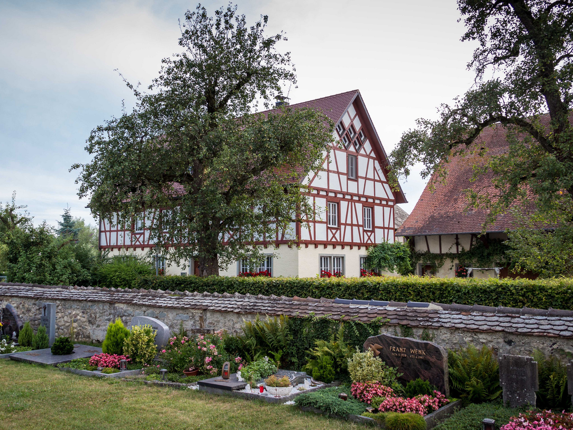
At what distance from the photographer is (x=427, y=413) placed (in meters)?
6.60

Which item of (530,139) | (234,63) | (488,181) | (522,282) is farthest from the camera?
(488,181)

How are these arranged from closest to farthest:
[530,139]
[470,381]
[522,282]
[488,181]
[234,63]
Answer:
1. [470,381]
2. [522,282]
3. [530,139]
4. [234,63]
5. [488,181]

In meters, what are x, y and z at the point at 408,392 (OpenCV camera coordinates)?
(1.82, 2.65, 7.08)

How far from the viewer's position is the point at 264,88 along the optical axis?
17170 millimetres

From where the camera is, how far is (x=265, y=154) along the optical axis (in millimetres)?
15337

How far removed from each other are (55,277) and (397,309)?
15.8m

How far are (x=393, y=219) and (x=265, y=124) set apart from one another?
43.4 ft

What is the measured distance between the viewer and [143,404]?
24.0 ft

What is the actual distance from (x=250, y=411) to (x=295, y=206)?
10978 millimetres

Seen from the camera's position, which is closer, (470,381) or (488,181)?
(470,381)

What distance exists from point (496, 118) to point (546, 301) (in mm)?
5197

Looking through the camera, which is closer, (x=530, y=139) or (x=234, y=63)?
(x=530, y=139)

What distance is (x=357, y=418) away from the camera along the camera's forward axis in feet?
21.3

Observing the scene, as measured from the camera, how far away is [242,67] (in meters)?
16.6

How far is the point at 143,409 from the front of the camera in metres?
7.08

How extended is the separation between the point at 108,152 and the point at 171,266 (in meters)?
10.6

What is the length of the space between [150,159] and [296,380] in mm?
10291

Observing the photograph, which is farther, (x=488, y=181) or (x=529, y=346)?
(x=488, y=181)

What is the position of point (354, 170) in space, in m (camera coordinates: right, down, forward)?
(3.42, -2.25, 23.91)

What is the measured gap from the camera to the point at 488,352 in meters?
7.41

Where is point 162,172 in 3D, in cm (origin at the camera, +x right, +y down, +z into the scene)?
(-439, -149, 1651)

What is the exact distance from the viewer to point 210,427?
6.25 metres
